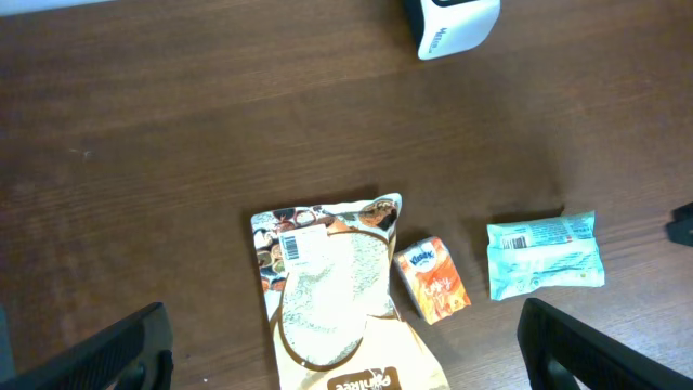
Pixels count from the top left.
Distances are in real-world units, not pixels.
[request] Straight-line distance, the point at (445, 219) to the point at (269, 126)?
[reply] 0.220 meters or so.
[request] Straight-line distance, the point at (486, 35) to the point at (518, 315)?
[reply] 0.335 meters or so.
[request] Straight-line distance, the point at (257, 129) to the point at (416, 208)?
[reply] 0.195 meters or so.
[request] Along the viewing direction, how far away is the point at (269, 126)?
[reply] Roughly 0.387 meters.
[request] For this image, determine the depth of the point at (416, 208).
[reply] 0.388 meters or so.
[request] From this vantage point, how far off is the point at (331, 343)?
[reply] Its depth is about 0.342 meters.
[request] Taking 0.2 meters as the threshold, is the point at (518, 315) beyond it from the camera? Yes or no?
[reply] Yes
